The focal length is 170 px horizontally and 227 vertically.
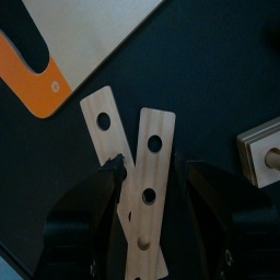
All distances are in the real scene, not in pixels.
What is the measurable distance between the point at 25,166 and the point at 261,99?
20.1 cm

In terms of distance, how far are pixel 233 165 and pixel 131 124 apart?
8.6 cm

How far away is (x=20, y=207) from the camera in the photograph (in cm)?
15.9

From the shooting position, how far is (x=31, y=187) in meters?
0.155

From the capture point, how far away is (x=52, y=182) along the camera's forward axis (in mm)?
153

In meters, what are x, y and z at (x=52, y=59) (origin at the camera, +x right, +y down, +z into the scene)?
(-0.068, -0.046, 0.132)

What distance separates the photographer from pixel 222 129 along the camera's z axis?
135 millimetres

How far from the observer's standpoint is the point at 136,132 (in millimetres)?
140

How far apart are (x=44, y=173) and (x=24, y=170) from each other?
19 millimetres

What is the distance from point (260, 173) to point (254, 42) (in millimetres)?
71

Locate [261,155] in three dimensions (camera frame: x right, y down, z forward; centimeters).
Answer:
(8.4, 0.9, 11.9)

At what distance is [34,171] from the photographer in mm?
153

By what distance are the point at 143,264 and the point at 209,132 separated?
4.05 inches

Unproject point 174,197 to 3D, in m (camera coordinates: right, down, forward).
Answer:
(0.029, 0.038, 0.148)

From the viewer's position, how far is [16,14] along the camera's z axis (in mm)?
134

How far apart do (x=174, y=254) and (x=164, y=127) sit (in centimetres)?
9.1

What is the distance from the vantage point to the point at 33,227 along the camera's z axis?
0.161 meters

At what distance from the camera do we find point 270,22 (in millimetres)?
121
